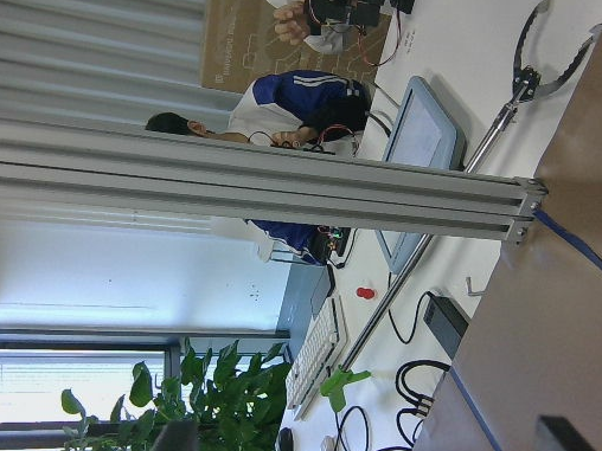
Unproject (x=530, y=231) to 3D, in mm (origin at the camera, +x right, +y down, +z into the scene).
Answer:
(237, 6, 562)

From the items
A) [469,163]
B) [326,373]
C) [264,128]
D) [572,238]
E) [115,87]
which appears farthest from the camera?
[115,87]

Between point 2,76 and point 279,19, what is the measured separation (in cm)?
255.9

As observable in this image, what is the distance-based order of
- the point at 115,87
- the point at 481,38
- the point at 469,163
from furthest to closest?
the point at 115,87, the point at 481,38, the point at 469,163

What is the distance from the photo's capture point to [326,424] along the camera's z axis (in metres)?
1.321

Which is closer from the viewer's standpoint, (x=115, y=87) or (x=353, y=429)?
(x=353, y=429)

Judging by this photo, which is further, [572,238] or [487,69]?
[487,69]

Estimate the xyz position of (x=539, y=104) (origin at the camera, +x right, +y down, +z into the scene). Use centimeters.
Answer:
(30.0, -15.2, 68.4)

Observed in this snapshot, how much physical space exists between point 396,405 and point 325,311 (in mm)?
359

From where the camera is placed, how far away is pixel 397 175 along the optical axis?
0.504m

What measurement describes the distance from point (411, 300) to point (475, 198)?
452 mm

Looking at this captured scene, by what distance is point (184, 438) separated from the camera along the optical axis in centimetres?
13.4

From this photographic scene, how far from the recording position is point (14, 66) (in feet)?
10.184

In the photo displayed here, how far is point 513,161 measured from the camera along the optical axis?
2.375ft

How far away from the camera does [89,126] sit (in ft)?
1.450

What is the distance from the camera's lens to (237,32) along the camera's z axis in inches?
109.33

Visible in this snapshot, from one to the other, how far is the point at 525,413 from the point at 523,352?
6.2cm

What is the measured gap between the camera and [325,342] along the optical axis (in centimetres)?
128.4

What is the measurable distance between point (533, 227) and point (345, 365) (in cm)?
54.7

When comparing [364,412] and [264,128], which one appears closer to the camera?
[364,412]

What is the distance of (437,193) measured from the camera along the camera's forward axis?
0.525 metres

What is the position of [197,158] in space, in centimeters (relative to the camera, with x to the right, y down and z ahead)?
(-8.5, -5.5, 45.6)

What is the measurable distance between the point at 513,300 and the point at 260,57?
8.155 ft
